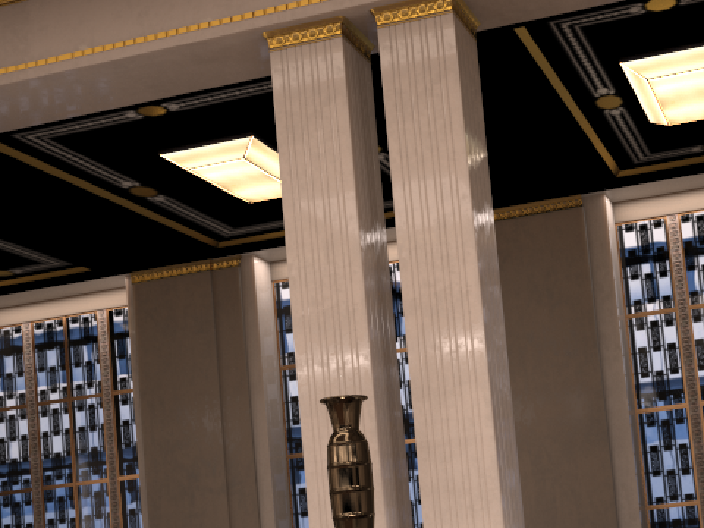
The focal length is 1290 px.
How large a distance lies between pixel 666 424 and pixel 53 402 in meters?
9.71

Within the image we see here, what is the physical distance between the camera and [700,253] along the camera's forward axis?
17.6 metres

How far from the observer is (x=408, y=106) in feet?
37.7

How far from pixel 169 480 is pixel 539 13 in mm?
10047

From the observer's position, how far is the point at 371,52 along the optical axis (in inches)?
498

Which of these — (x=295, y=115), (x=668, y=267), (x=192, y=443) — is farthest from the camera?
(x=192, y=443)

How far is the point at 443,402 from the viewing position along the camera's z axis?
1083 cm

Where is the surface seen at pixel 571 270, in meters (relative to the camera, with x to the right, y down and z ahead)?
(2.98, 0.08, 17.55)

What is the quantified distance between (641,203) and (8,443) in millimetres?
10686

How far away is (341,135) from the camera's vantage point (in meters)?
11.7

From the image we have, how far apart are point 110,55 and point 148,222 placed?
5.41 metres

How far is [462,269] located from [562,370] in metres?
6.73

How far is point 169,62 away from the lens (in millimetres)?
12619

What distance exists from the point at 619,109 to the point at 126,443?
9632 mm

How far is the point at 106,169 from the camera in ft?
52.2

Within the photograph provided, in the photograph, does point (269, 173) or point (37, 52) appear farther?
point (269, 173)

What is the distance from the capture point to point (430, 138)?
11351mm

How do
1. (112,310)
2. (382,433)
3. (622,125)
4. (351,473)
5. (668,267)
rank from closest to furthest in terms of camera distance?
(351,473), (382,433), (622,125), (668,267), (112,310)

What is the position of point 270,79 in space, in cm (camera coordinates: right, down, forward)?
(-77, -177, 1316)

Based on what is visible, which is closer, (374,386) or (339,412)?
(339,412)

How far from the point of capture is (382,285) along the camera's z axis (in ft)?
38.5

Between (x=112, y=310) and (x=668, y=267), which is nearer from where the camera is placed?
(x=668, y=267)

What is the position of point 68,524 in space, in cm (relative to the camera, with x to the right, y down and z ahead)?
(-442, 407, 2048)
